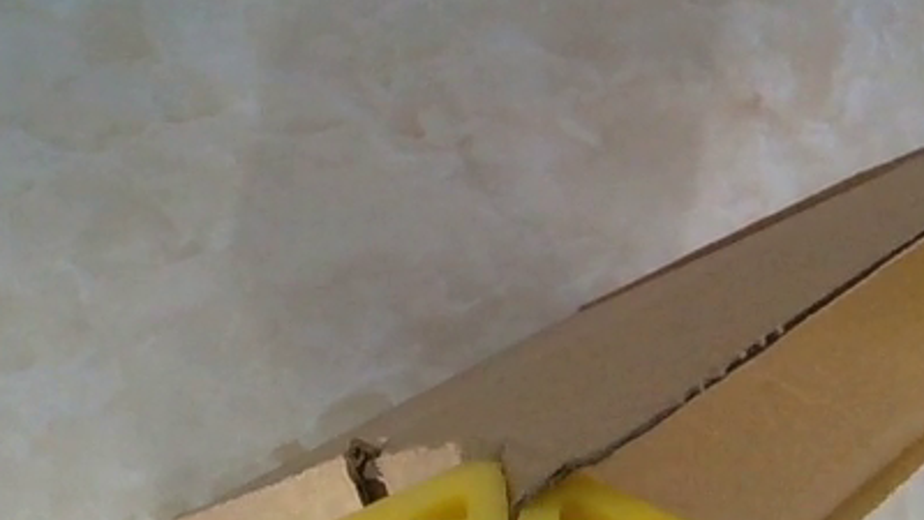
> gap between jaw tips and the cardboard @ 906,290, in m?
0.111 m
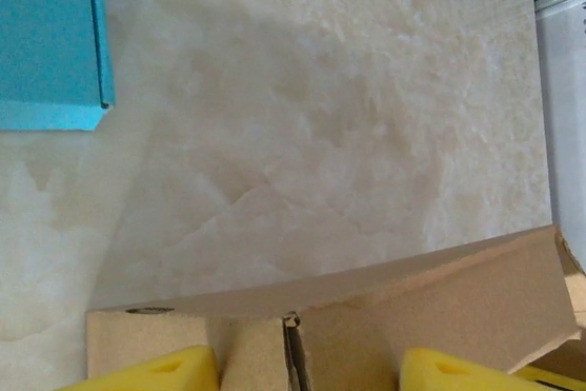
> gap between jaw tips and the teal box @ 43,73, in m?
0.148 m
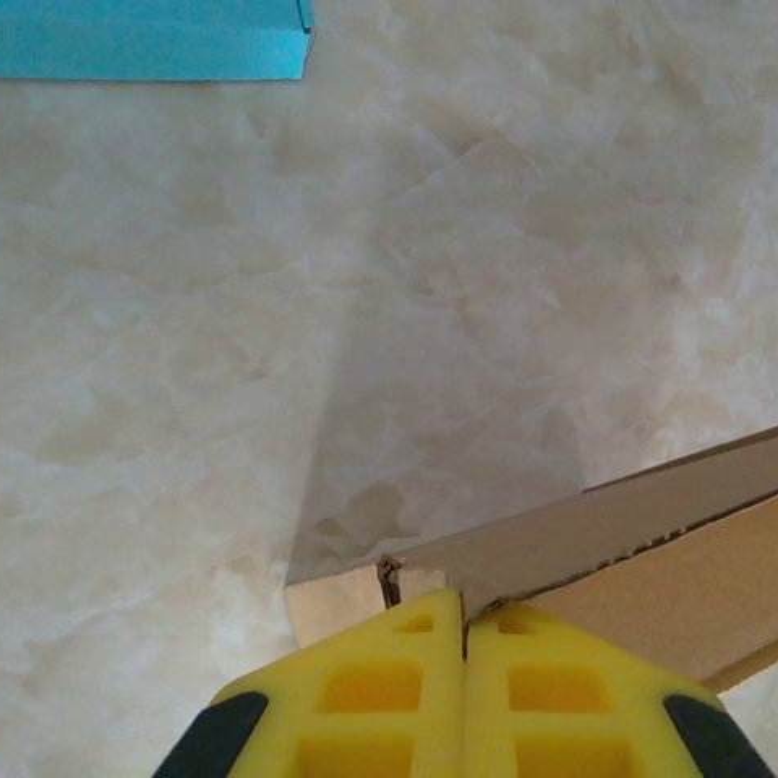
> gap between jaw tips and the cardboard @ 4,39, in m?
0.266 m
